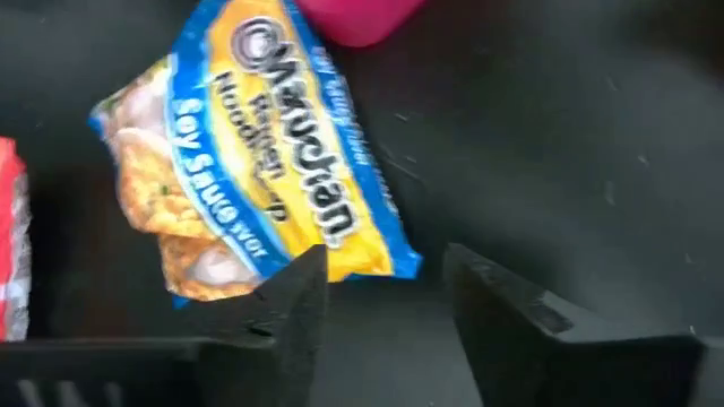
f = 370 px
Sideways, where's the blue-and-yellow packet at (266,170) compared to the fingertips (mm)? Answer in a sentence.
I need to move sideways to line up with the blue-and-yellow packet at (266,170), and the move is 47 millimetres to the left.
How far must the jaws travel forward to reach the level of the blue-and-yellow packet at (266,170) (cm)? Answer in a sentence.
The fingertips would draw even with the blue-and-yellow packet at (266,170) after a forward move of 4.2 centimetres.
